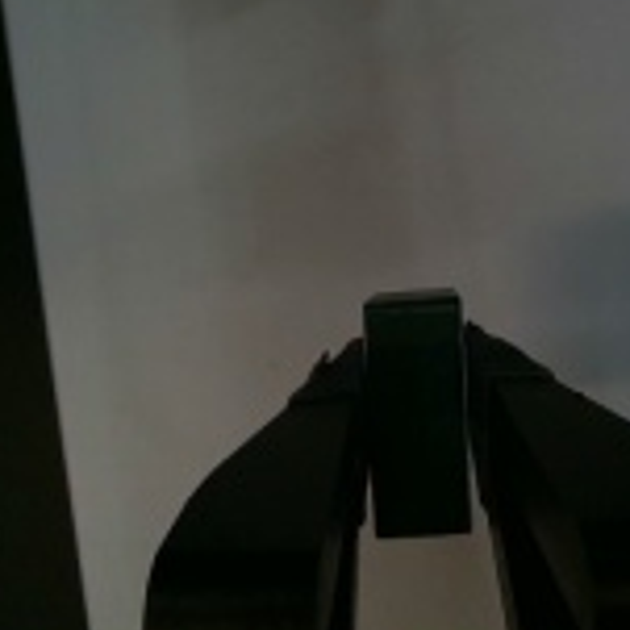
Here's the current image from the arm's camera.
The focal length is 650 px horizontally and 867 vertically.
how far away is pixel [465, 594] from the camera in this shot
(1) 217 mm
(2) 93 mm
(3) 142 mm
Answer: 1
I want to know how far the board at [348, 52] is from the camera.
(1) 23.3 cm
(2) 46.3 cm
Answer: 1
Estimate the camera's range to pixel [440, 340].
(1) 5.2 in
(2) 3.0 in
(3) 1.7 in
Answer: 1
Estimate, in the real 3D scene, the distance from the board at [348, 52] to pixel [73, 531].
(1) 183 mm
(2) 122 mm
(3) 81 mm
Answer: 1
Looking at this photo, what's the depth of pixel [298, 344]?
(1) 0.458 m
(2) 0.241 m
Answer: 2
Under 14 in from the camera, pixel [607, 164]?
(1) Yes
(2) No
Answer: 1
